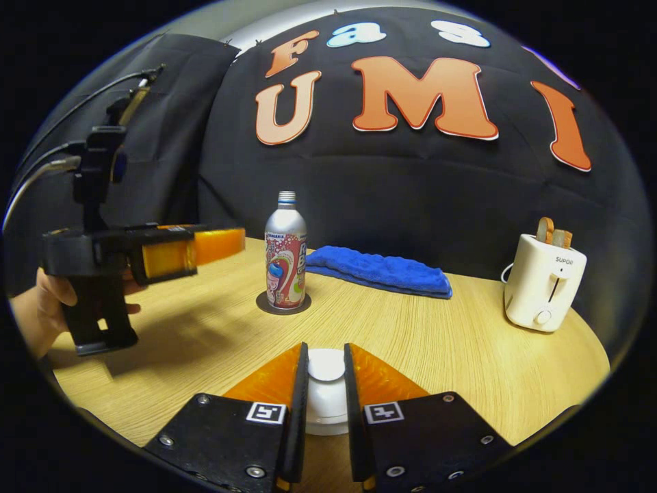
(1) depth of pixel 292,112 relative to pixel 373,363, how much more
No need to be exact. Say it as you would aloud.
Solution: Twenty inches
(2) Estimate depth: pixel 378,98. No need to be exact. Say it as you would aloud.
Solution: Eighteen inches
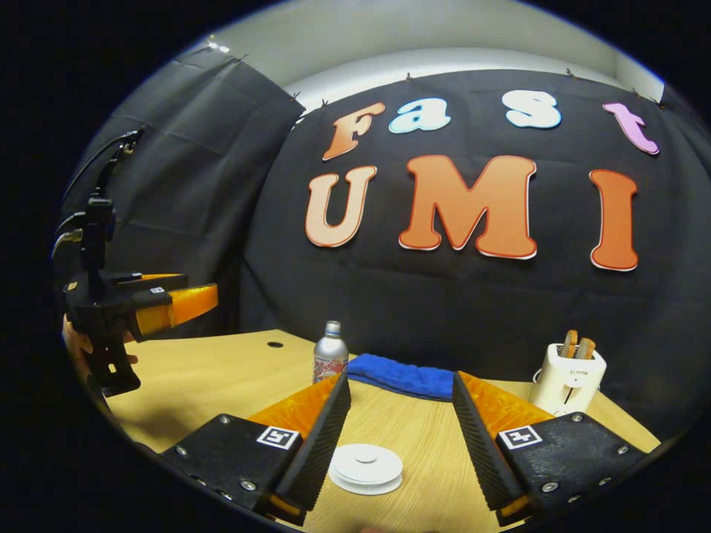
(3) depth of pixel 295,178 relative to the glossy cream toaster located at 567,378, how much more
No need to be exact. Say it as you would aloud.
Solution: Thirty-two inches
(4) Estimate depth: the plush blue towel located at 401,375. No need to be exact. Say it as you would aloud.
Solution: Twenty-one inches
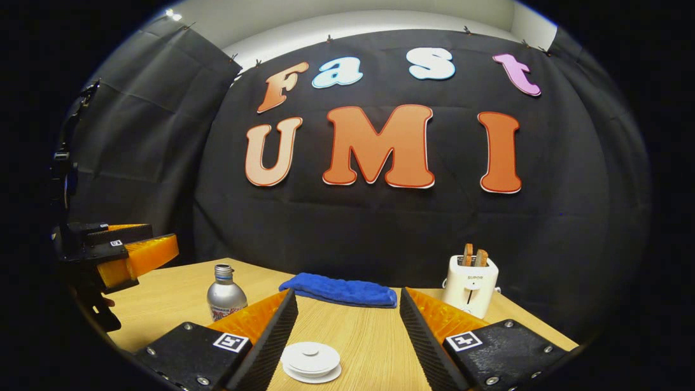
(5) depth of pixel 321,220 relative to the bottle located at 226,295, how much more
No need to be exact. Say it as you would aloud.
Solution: Twenty inches
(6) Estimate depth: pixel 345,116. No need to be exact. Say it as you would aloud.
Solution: Twenty-eight inches
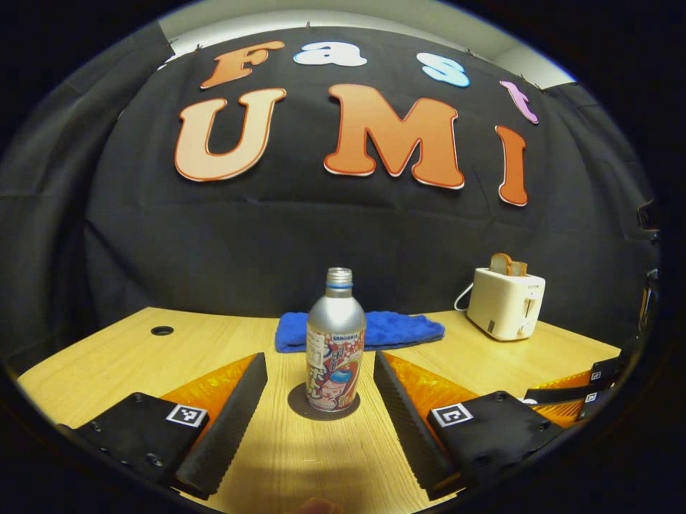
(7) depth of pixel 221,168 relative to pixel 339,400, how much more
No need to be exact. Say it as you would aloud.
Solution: Nine inches
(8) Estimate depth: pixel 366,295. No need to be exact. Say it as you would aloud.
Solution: Twenty-one inches
